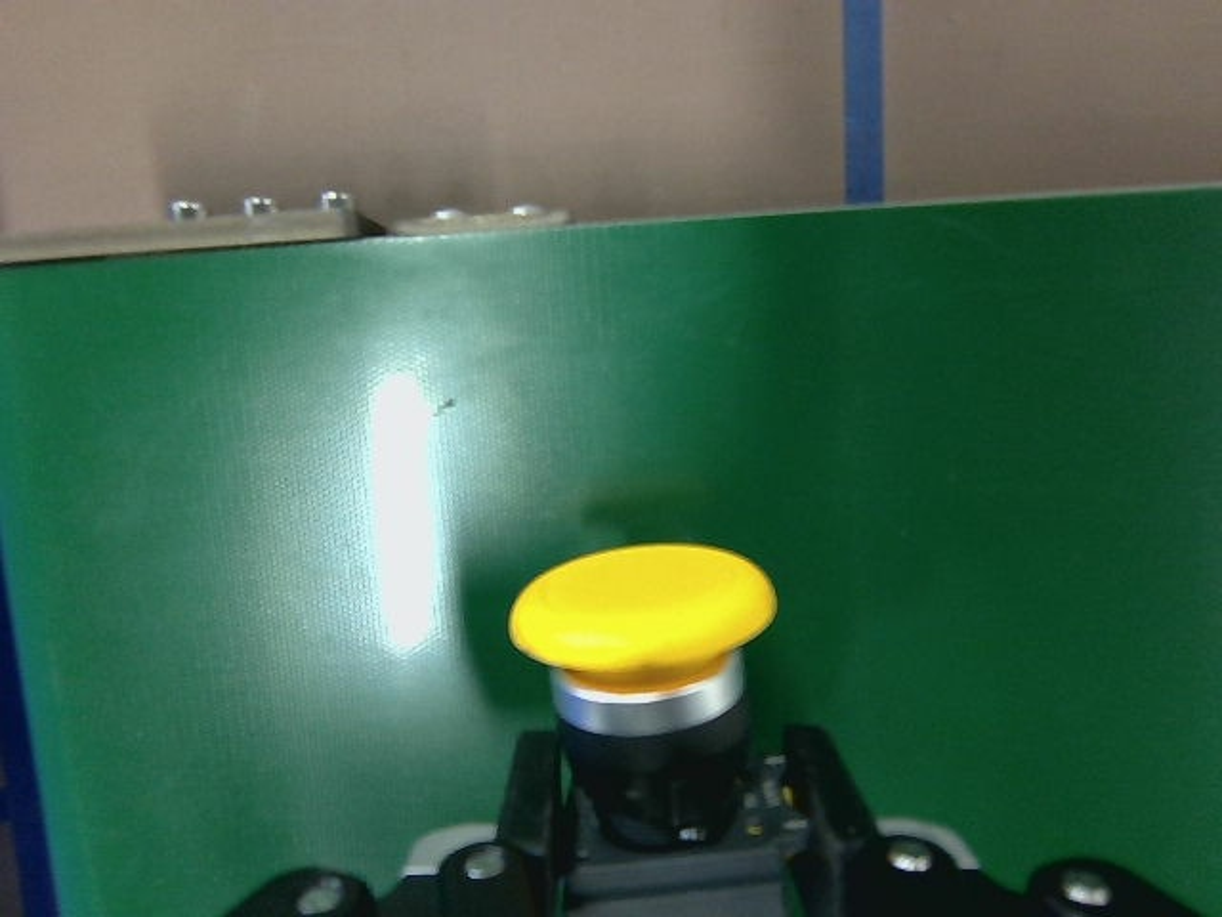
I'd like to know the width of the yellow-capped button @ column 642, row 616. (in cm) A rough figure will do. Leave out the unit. 4
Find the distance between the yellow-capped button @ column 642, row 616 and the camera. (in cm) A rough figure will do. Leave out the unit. 13
